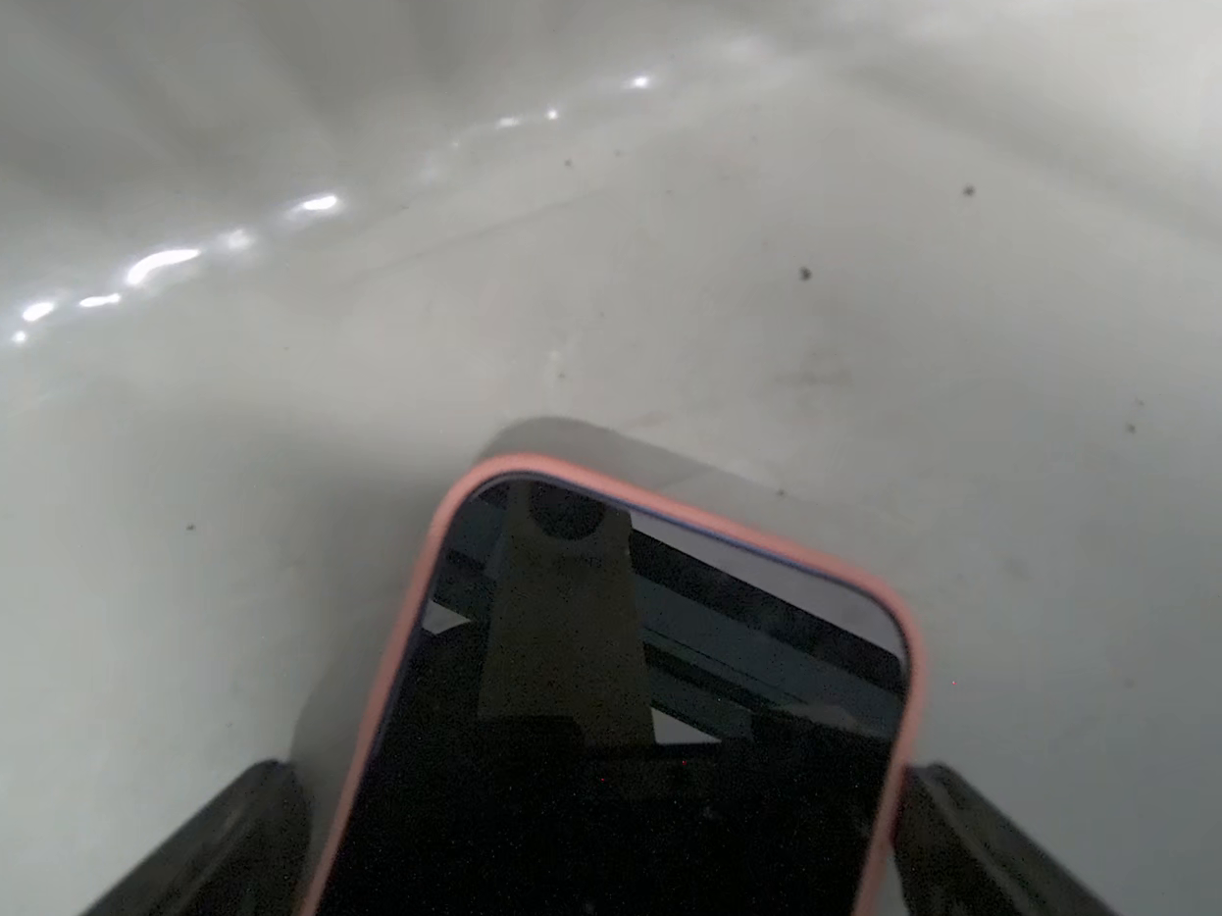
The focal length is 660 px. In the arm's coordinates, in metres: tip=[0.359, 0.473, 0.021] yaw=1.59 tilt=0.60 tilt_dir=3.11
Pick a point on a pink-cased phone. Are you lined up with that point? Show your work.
Pink-cased phone: pixel (521, 464)
Going straight down, the gripper lands at: (617, 801)
Error right in the picture ≈ -0.014 m
Error up in the picture ≈ 0.045 m
Picture right, in the arm's axes = (cos(yaw), sin(yaw)) = (cos(1.59), sin(1.59)) = (-0.019, 1.000)
Picture up, in the arm's axes = (-sin(yaw), cos(yaw)) = (-1.000, -0.019)
Move = error right * picture right + error up * picture up = -0.014 * (-0.019, 1.000) + 0.045 * (-1.000, -0.019) = (-0.045, -0.015) m
New position = tip + move = (0.359, 0.473) + (-0.045, -0.015) = (0.314, 0.458) m
Length of the move = sqrt((-0.045)^2 + (-0.015)^2) = 0.047 m
Lined up (within 0.02 m)? 0.047 >= 0.02, so no
